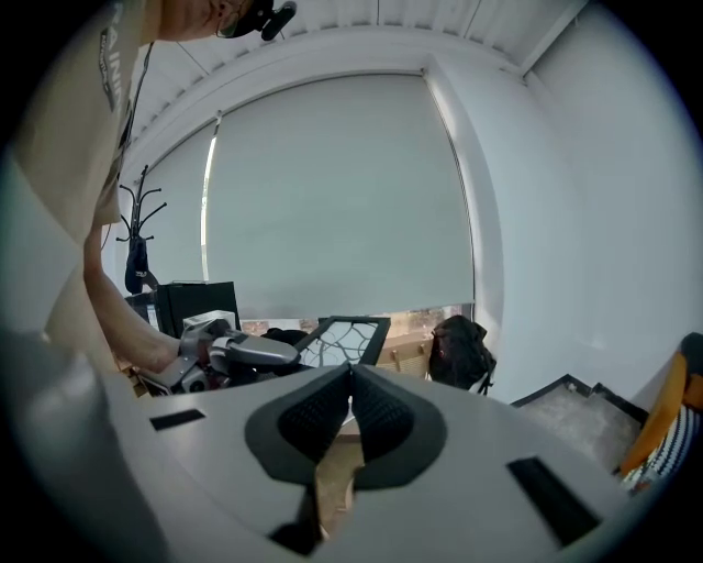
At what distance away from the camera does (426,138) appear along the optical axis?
781 millimetres

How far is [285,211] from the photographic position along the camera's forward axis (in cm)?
86.5

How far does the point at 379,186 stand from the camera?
824 mm

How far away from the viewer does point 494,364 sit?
24.91 inches

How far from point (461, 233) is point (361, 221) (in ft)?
1.859

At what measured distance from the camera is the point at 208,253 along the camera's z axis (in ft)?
3.003

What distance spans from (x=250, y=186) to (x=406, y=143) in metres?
0.987

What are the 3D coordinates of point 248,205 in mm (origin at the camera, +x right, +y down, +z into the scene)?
(-641, -462, 875)

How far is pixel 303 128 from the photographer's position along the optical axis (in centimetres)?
81.9

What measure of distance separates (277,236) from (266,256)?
0.431 ft

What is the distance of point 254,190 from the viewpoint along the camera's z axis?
867mm

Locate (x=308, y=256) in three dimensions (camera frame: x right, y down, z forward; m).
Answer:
(-0.241, -0.125, 0.875)

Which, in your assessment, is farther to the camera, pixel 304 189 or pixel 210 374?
pixel 304 189

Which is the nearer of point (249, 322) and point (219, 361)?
point (219, 361)

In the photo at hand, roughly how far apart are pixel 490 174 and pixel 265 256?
126.3 centimetres

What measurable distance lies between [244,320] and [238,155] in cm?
112.9

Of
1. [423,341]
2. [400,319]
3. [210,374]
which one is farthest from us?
[400,319]

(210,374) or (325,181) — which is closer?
(210,374)

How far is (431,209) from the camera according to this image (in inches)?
32.17

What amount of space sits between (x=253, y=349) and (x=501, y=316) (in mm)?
960

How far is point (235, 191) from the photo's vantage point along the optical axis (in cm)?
87.5

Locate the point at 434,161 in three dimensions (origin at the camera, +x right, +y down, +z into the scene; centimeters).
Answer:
(47.8, -69.6, 79.2)

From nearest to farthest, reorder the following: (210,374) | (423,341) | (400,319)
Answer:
(210,374) → (423,341) → (400,319)
